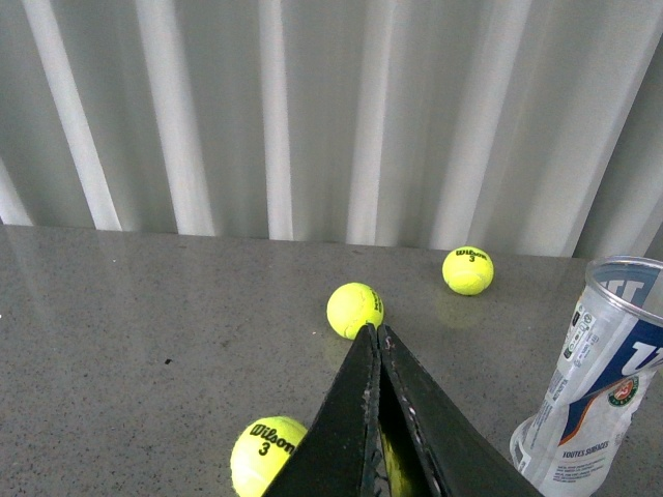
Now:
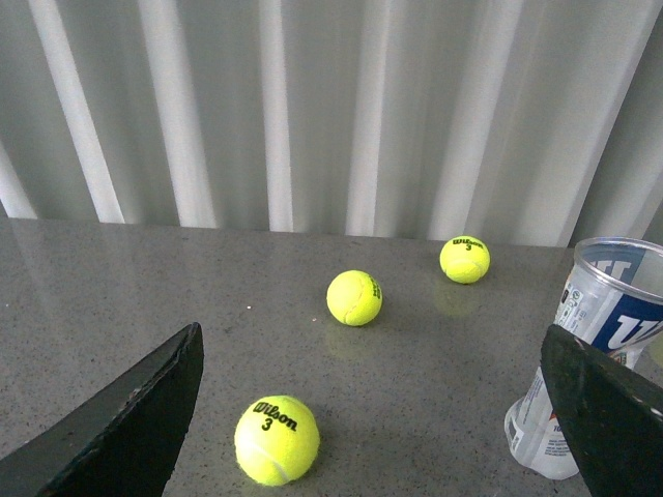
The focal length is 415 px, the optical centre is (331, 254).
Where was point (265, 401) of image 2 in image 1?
[263, 423]
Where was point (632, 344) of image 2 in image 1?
[646, 369]
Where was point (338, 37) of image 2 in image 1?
[339, 43]
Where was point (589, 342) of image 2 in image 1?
[602, 368]
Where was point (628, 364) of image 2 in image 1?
[640, 389]
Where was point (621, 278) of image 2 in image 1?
[633, 298]
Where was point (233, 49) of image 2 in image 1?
[232, 54]
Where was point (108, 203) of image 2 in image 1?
[105, 210]
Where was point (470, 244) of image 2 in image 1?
[474, 256]
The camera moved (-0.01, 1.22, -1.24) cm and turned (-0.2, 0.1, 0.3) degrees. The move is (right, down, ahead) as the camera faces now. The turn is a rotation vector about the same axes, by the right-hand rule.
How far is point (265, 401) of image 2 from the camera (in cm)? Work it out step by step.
In image 1: (263, 423)
Lens distortion: small
Corrected for the turn = (263, 423) rotated by (0.2, -0.1, -0.3) degrees = (263, 422)
Disparity in y = 422 - 401 = 21 px
Pixels from centre = 422 - 254 = 168 px
Depth = (focal length * move down - pixels from centre * move ahead) / disparity = (415 * 1.22 - 168 * (-1.24)) / 21 = (506.3 - (-208.32)) / 21 = 714.62 / 21 = 34.0 cm
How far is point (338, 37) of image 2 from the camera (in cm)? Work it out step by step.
In image 1: (339, 43)
Lens distortion: small
Corrected for the turn = (339, 43) rotated by (0.2, -0.1, -0.3) degrees = (337, 41)
Disparity in y = 41 - 37 = 4 px, too small to triangulate
Estimated depth ~ 54.8 cm
